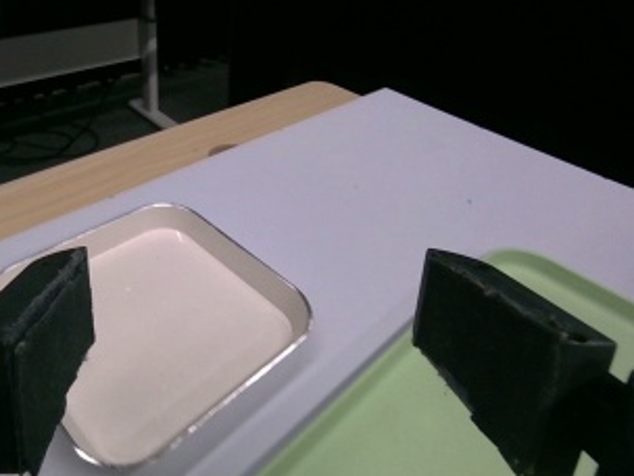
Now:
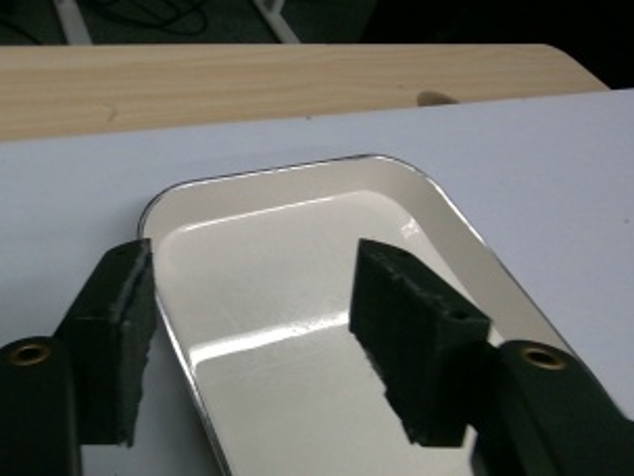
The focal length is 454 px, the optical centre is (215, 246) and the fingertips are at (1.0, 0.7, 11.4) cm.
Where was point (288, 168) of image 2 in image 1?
[84, 233]
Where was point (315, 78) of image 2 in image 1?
[126, 165]
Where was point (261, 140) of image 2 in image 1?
[75, 222]
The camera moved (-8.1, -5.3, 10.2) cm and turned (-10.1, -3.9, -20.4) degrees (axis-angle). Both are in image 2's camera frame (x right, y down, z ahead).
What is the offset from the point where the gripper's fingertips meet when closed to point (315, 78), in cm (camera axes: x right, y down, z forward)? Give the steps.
In image 1: (126, 165)
Lens distortion: small
Without the rotation = (126, 165) rotated by (10.1, 3.9, 20.4) degrees = (203, 59)
Parallax in x = 203 − 315 = -112 px
Pixels from centre = 203 − 215 = -12 px
Depth = (focal length × move right − pixels from centre × move ahead) / parallax = (454 × (-8.1) − (-12) × 10.2) / (-112) = (-3677.4 − (-122.4)) / (-112) = -3555 / (-112) = 31.7 cm
Right of the camera ≈ 7.1 cm
Down from the camera ≈ -11.9 cm
Offset = (right, down, depth) − fingertips = (7.1, -11.9, 31.7) − (1.0, 0.7, 11.4) = (6.1, -12.6, 20.3) cm
Between the fingers? no
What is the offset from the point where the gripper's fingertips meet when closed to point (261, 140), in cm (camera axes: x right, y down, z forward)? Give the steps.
In image 1: (75, 222)
Lens distortion: small
Without the rotation = (75, 222) rotated by (10.1, 3.9, 20.4) degrees = (135, 100)
Parallax in x = 135 − 261 = -126 px
Pixels from centre = 135 − 215 = -80 px
Depth = (focal length × move right − pixels from centre × move ahead) / parallax = (454 × (-8.1) − (-80) × 10.2) / (-126) = (-3677.4 − (-816)) / (-126) = -2861.4 / (-126) = 22.7 cm
Right of the camera = (x − centre x) × depth / focal length = (261 − 215) × 22.7 / 454 = 2.3 cm
Down from the camera = (y − centre y) × depth / focal length = (140 − 246) × 22.7 / 454 = -5.3 cm
Offset = (right, down, depth) − fingertips = (2.3, -5.3, 22.7) − (1.0, 0.7, 11.4) = (1.3, -6.0, 11.3) cm
Between the fingers? no
